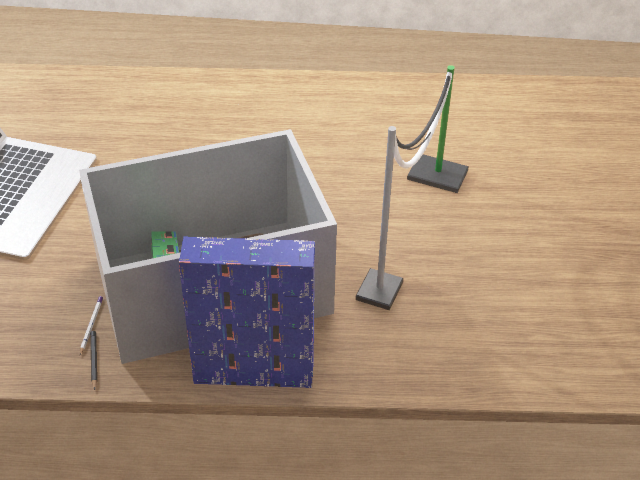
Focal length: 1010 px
- depth of the box at 249,310
- 1.5 m
- depth of the pencil at 91,324
- 1.8 m
- depth of the spot at 410,81
- 2.3 m
